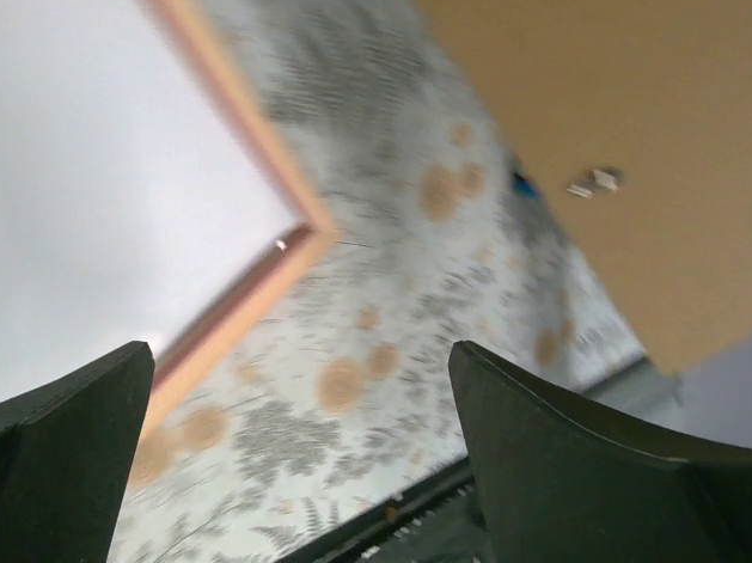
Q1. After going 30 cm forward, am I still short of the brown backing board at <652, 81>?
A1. nope

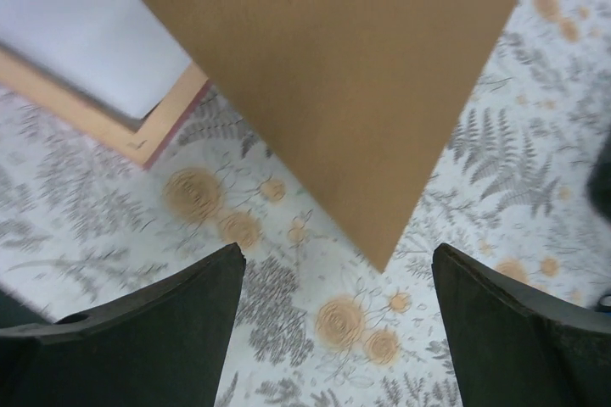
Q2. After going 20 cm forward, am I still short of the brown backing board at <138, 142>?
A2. nope

